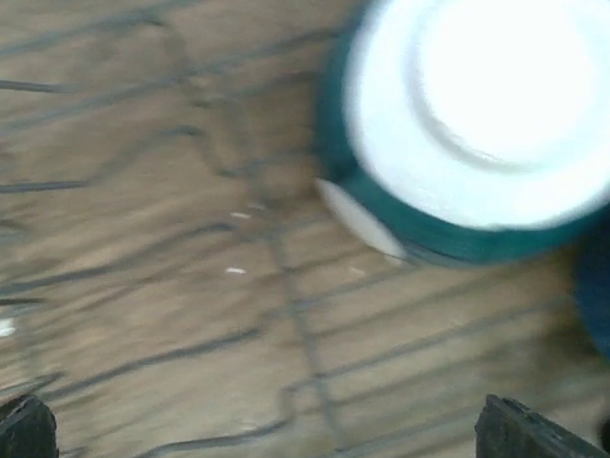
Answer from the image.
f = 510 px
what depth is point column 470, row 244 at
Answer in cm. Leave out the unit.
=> 16.7
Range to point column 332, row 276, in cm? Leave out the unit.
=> 22.7
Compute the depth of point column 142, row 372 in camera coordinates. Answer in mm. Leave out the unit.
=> 217
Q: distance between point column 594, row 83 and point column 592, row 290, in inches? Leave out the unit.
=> 3.8
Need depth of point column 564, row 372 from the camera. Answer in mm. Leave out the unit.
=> 230
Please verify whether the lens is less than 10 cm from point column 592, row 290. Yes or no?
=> no
